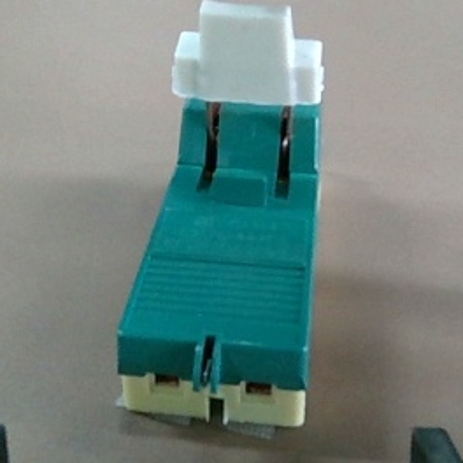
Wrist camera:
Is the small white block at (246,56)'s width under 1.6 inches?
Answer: Yes
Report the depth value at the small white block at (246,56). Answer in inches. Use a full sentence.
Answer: The distance from the camera to the small white block at (246,56) comes out to 7 inches.
